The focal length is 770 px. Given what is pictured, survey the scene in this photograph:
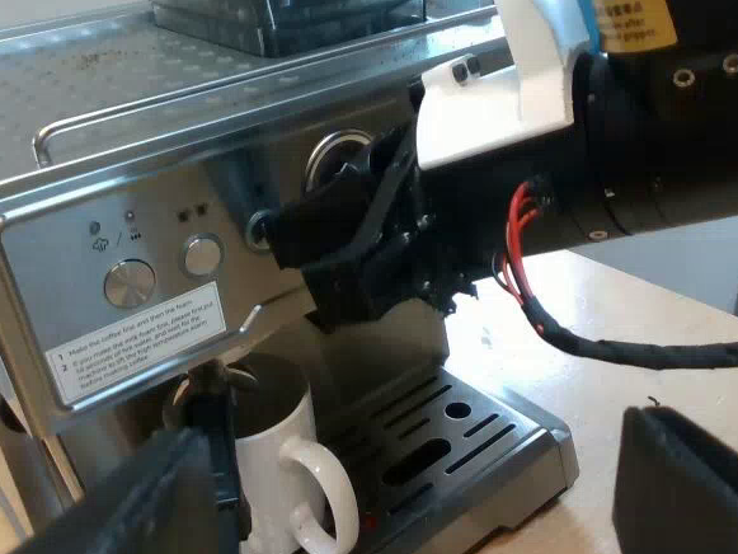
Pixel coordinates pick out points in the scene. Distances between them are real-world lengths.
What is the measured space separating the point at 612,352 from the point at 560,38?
0.299ft

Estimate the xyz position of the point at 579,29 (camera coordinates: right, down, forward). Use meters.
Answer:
(0.060, -0.071, 0.222)

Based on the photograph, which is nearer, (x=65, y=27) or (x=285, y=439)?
(x=285, y=439)

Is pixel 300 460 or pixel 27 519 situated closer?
pixel 300 460

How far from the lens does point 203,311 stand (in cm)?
31.5

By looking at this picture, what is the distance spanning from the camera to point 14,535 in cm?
54.9

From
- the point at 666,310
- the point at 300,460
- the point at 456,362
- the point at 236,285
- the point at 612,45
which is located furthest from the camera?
the point at 666,310

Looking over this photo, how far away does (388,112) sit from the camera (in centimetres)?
34.3

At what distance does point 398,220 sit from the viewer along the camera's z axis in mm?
229

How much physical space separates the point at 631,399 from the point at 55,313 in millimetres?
489

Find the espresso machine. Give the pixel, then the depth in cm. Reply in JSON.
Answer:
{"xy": [103, 144], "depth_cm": 27.2}

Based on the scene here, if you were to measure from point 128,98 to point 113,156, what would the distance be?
2.51 inches

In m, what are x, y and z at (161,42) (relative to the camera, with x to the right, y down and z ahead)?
(-0.108, -0.123, 0.415)

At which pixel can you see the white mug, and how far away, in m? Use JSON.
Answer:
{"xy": [275, 468], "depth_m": 0.407}

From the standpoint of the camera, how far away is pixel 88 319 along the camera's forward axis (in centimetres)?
28.3

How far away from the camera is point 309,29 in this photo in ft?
1.232

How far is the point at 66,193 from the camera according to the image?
263 mm

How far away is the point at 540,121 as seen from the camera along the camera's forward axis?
22.4cm

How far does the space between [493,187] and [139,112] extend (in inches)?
5.36

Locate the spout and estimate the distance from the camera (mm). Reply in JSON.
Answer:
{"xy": [221, 379], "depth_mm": 358}
